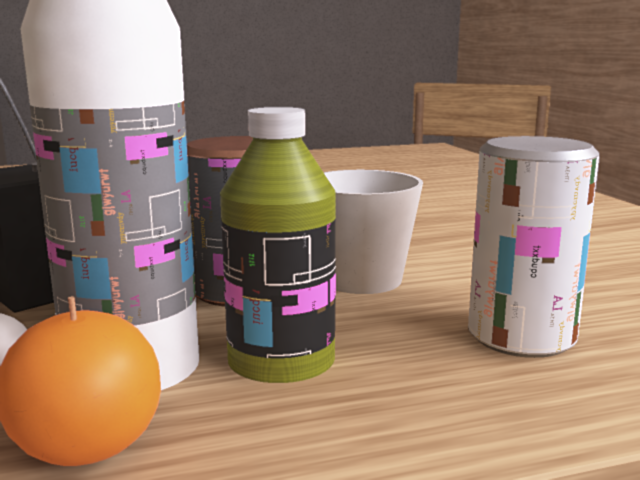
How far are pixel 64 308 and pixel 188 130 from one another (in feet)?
10.291

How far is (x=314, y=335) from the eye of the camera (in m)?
0.375

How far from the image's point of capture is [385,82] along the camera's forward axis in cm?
377.2

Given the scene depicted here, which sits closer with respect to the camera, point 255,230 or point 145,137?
point 145,137

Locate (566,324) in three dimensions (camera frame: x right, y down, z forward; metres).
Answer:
(0.143, 0.049, 0.399)

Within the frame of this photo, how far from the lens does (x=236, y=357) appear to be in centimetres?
38.4

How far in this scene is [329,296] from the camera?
1.245ft

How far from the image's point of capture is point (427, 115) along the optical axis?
2.233m

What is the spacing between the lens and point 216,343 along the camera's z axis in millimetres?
425

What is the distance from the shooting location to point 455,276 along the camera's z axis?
1.771 ft

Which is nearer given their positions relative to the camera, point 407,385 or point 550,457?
point 550,457

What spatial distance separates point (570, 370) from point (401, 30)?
3.564 metres

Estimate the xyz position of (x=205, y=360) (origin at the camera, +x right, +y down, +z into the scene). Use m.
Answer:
(-0.067, 0.071, 0.403)

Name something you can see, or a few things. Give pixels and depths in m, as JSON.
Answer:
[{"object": "bottle", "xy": [279, 254], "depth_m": 0.355}]

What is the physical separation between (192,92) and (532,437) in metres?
3.219

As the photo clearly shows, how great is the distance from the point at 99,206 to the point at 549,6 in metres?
3.307

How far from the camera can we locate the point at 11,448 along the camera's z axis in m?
0.318

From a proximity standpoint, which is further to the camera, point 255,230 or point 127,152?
point 255,230
